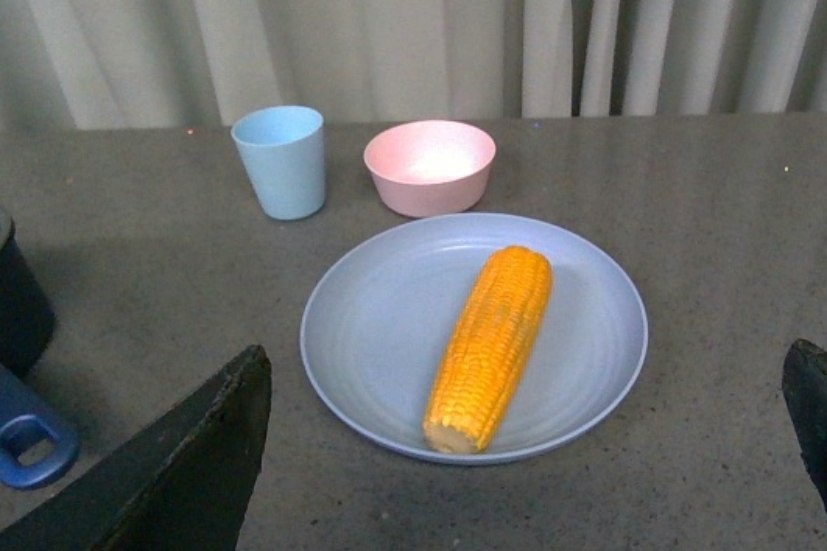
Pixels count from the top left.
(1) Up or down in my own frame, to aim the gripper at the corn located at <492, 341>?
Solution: Down
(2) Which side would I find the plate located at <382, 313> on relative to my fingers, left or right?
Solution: Left
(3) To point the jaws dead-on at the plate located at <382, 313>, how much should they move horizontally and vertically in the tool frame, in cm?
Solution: Left 7.3 centimetres / down 20.5 centimetres
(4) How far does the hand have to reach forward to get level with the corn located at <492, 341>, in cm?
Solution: 19.8 centimetres
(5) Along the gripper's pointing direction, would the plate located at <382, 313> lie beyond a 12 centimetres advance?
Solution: Yes
